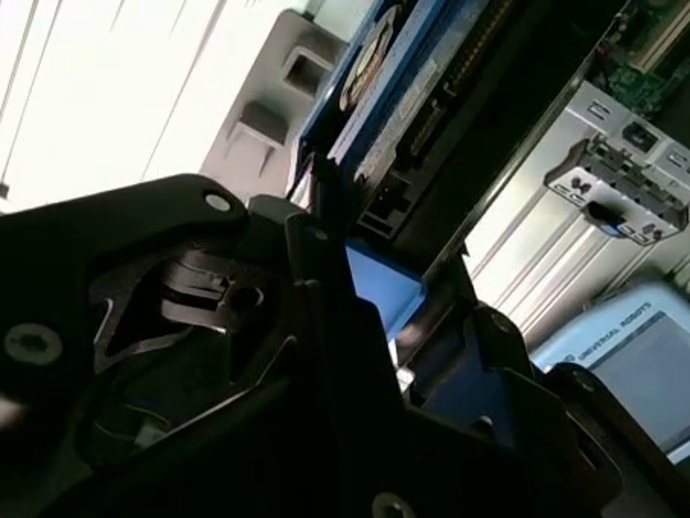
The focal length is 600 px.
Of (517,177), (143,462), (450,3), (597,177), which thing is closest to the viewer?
(143,462)

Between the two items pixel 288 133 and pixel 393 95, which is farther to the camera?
pixel 288 133

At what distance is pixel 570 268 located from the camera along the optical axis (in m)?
0.553

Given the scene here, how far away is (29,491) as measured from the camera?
2.46 inches

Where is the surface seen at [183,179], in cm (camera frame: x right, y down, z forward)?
(-2.9, -1.5, 10.9)

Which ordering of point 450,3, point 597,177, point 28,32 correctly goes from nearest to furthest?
point 450,3, point 597,177, point 28,32

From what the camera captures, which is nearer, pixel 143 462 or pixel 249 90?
pixel 143 462

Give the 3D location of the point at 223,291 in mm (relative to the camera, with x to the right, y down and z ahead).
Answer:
(-22, 6, 108)

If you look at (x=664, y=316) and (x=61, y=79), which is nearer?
(x=61, y=79)

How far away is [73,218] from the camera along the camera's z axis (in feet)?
0.284

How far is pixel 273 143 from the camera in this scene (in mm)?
442

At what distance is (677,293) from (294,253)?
20.56 inches

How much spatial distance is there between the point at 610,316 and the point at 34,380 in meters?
0.544

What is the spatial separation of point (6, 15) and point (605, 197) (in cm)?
43.8

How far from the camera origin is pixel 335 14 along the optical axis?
0.439 m

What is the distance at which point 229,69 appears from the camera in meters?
0.459

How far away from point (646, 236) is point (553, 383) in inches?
12.36

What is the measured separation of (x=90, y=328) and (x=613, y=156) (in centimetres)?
35.8

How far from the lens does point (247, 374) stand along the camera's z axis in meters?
0.103

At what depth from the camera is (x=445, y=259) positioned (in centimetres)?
13.8

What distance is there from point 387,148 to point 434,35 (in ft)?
0.087

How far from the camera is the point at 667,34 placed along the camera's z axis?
422mm

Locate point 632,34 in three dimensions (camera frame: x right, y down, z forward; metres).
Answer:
(0.205, -0.160, 0.428)
